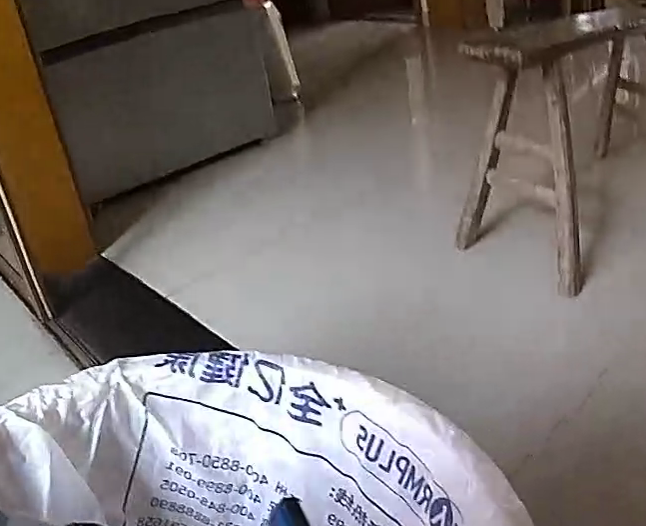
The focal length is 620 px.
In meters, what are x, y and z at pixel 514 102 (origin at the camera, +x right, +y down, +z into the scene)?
(0.785, -0.638, 2.314)

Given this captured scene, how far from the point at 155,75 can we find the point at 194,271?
0.719 m

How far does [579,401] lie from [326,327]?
19.33 inches

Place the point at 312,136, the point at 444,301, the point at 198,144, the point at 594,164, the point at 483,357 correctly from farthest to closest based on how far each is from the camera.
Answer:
the point at 312,136 > the point at 198,144 > the point at 594,164 > the point at 444,301 > the point at 483,357

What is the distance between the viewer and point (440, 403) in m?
0.961

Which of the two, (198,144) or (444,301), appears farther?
(198,144)

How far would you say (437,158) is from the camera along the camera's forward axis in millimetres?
1868

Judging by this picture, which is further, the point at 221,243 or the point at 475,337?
the point at 221,243

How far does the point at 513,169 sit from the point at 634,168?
2.537 ft

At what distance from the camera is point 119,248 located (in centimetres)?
154.4

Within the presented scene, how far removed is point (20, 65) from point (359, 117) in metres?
1.348

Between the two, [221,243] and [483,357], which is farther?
[221,243]

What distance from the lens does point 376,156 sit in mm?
1923

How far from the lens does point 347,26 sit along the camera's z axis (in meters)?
4.265

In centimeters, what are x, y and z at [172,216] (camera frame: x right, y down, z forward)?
(-41.2, -13.2, 166.7)

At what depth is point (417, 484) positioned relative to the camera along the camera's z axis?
0.248 m

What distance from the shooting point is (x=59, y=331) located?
3.998ft

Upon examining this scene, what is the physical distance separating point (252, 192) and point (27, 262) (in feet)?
2.423

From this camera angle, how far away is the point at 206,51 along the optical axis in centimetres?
185.6

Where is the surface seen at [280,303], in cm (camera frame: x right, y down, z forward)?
(-8.7, 8.2, 124.9)

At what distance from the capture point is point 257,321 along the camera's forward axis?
3.937 feet

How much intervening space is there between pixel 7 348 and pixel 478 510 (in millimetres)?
1233

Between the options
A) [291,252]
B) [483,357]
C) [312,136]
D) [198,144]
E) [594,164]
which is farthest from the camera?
[312,136]
